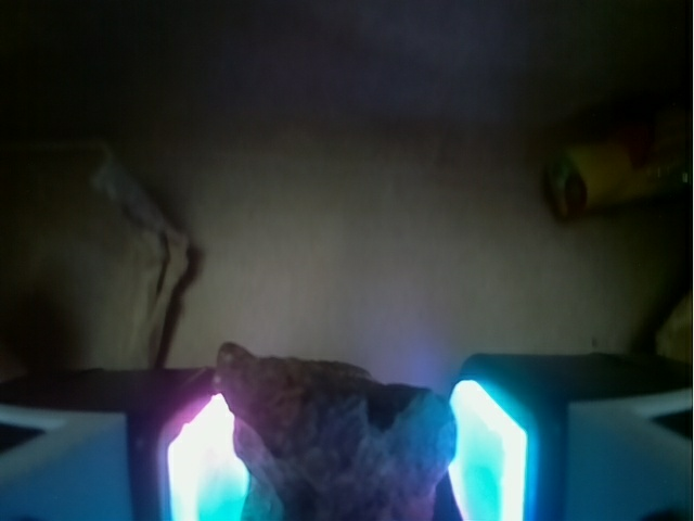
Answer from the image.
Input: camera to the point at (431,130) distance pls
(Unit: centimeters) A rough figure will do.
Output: approx. 7 cm
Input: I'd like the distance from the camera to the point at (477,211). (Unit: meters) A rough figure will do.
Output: approx. 0.07 m
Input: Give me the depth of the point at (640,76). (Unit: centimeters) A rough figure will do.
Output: approx. 7 cm
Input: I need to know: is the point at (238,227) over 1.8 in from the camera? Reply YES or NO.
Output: YES
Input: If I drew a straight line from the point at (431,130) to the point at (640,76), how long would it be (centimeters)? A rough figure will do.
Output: approx. 5 cm
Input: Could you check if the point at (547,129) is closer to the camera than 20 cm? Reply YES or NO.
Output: YES
